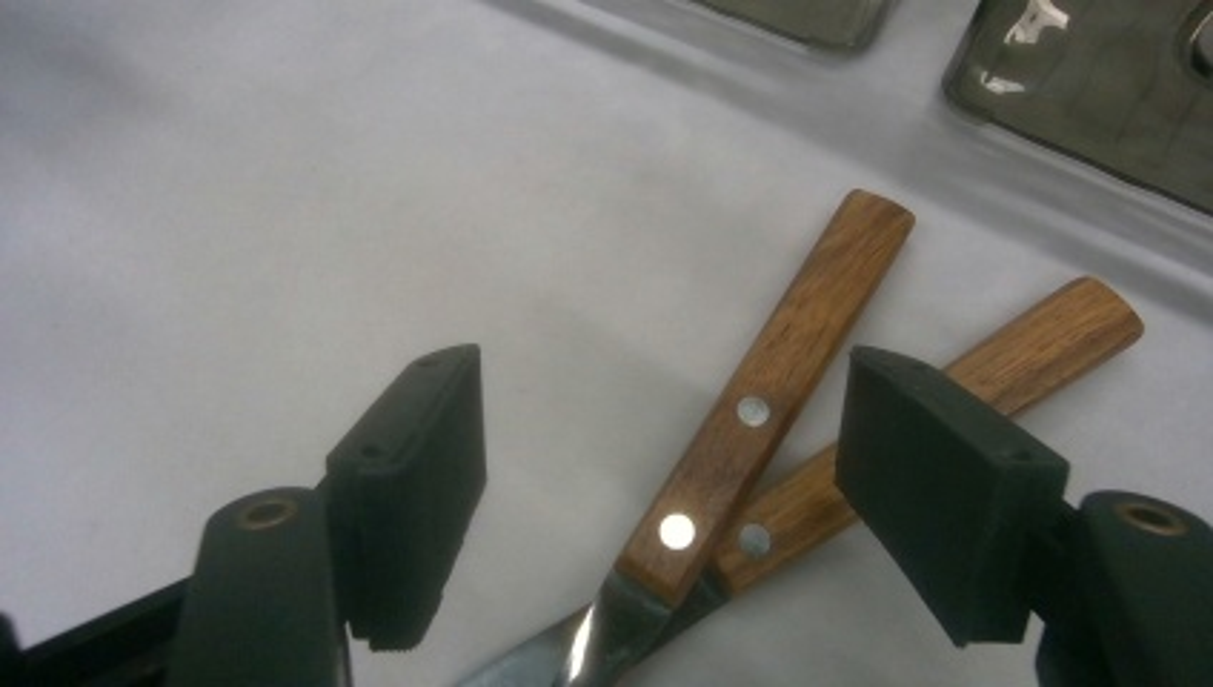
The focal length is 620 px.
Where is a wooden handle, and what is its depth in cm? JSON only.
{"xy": [662, 559], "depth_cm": 10.7}
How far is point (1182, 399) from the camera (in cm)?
12.5
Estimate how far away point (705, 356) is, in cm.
14.0
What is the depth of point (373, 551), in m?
0.07
